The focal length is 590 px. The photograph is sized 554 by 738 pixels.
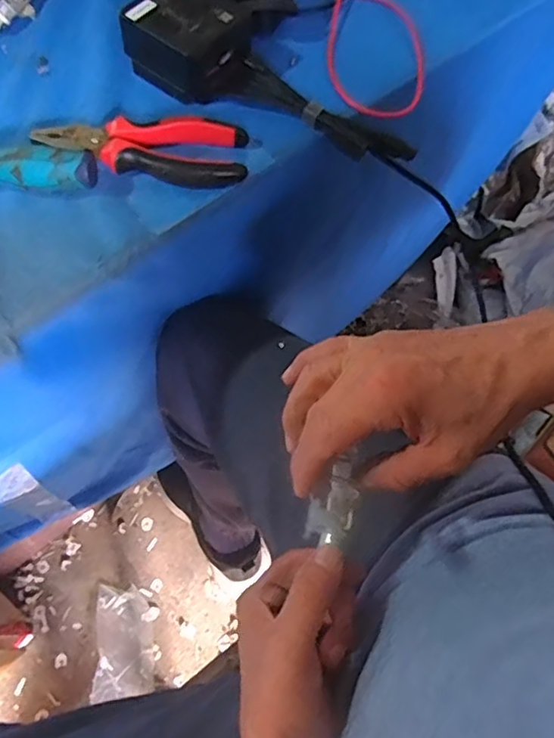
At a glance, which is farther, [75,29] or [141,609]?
[141,609]

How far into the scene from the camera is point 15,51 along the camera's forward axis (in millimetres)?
496

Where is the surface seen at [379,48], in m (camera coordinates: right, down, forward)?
(0.092, -0.288, 0.528)

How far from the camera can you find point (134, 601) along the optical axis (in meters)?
0.897

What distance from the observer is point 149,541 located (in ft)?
3.096

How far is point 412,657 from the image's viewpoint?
0.998 feet

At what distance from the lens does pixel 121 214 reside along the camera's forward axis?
425mm

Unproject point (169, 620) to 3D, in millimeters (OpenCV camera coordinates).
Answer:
(-164, 383, 893)

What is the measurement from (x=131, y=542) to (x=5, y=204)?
2.153ft

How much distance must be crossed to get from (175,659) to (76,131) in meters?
0.750

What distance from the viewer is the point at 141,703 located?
1.438 feet

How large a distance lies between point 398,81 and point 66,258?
1.070 feet

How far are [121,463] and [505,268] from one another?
2.317ft

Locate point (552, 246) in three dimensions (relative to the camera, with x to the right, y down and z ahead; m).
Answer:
(0.455, -0.203, 0.971)

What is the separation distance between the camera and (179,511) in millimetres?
951

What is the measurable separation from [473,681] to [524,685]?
24mm

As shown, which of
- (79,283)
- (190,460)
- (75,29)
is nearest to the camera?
(79,283)

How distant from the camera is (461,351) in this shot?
292 mm

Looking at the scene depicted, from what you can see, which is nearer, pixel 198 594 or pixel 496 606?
pixel 496 606

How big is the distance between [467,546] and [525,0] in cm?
57.1

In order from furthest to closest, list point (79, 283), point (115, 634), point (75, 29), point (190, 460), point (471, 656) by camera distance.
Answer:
point (115, 634), point (190, 460), point (75, 29), point (79, 283), point (471, 656)

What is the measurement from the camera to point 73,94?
0.481m

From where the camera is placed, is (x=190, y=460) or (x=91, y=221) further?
(x=190, y=460)
